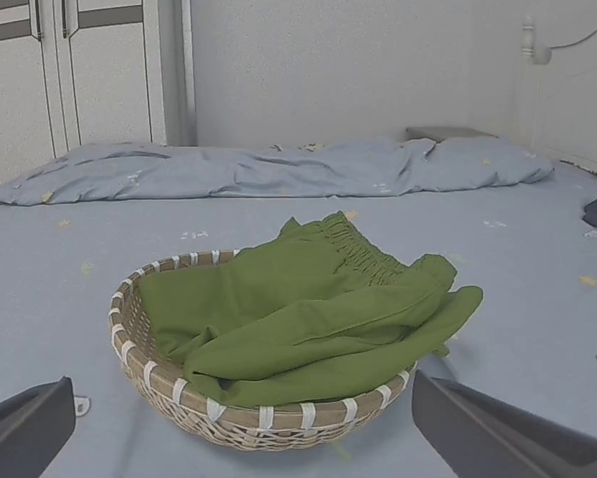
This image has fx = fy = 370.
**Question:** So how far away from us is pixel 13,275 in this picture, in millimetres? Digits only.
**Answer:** 497

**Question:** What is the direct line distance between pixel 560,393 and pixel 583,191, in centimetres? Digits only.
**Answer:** 90.9

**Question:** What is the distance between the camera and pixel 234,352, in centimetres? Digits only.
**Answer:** 24.5

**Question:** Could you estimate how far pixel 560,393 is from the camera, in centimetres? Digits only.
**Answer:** 33.9

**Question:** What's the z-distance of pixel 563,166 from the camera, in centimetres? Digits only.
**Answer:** 122.2

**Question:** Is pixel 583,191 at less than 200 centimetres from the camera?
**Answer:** yep

